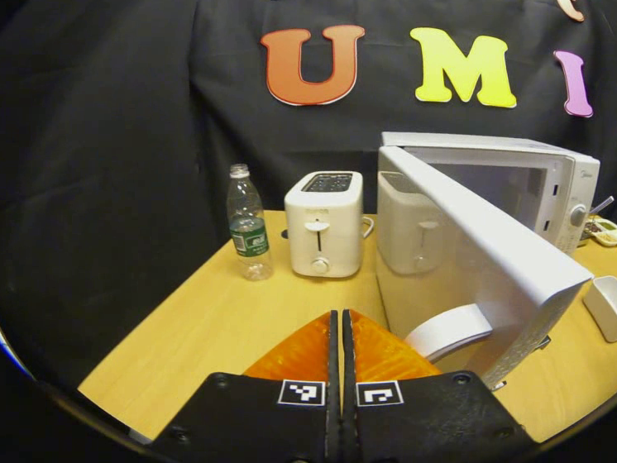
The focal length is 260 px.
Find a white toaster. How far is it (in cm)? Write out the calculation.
Position in the image: (322, 200)
Endpoints: (287, 224), (361, 224)
Apparent size = 361 - 287 = 74 px
True size ≈ 11.4 cm
Depth = focal length × true size / apparent size = 260 × 11.4 / 74 = 40.1 cm
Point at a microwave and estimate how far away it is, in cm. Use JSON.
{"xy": [458, 289], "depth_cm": 13.1}
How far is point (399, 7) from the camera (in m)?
0.606
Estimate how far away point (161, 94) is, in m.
0.546
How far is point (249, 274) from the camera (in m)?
0.412
